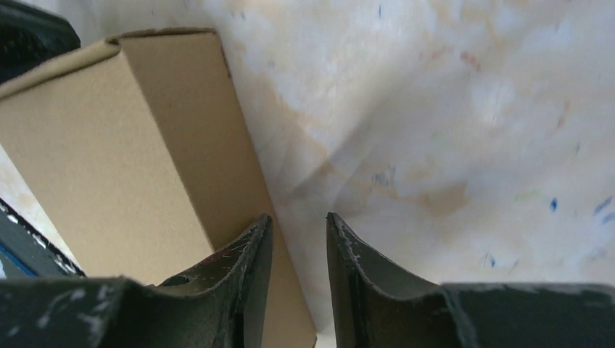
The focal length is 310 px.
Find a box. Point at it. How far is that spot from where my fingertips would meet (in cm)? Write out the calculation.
Where the fingertips would meet: at (299, 219), depth ≈ 14.9 cm
Box: at (125, 137), depth ≈ 10.9 cm
Ahead = object depth - fingertip depth = 10.9 - 14.9 = -4.0 cm
Right of the fingertips ≈ -6.0 cm
Down from the fingertips ≈ -3.4 cm
Distance = sqrt(ahead^2 + right^2 + down^2) = sqrt((-4.0)^2 + (-6.0)^2 + (-3.4)^2) = 8.0 cm
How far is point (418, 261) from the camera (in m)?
0.147
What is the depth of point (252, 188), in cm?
14.9
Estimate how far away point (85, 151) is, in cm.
11.9
